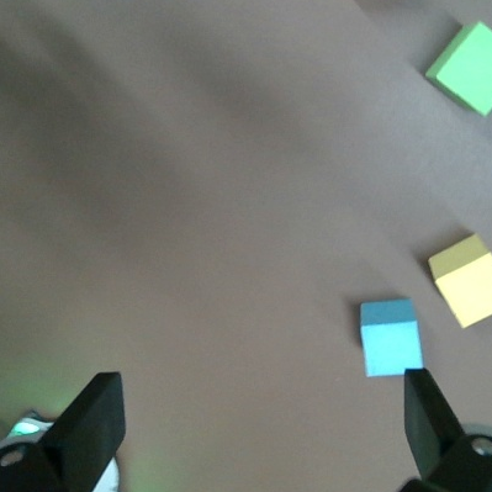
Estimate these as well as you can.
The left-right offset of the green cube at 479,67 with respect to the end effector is 17.9 cm right.
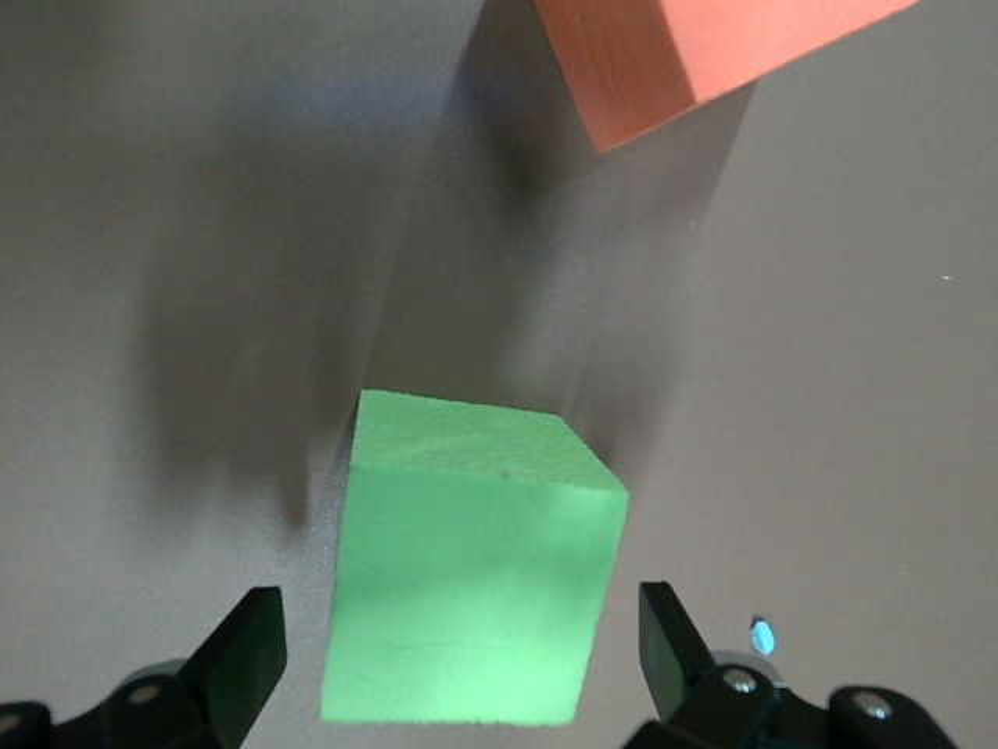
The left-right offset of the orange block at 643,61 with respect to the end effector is 4.2 cm right.
